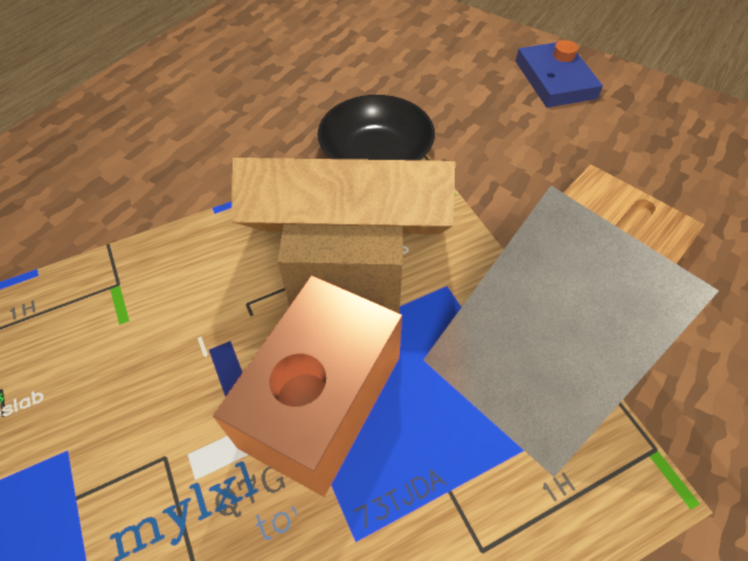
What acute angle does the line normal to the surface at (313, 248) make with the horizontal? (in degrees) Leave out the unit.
90

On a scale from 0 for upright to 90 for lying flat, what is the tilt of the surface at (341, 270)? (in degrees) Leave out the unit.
0

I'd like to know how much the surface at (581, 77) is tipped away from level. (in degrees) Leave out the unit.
0

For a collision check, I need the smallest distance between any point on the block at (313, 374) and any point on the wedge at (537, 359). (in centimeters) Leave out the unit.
2

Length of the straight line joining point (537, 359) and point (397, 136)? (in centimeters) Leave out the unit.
28

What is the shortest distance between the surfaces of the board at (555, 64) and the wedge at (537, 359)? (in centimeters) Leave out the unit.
22

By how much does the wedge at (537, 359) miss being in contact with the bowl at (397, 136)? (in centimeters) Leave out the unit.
13

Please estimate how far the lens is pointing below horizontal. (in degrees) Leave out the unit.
56

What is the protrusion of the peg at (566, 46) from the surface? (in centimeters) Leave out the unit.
1

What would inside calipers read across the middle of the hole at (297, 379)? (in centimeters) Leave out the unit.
3

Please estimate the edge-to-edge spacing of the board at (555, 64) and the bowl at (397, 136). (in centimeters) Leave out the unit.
14

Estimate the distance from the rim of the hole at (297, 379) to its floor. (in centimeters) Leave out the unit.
3

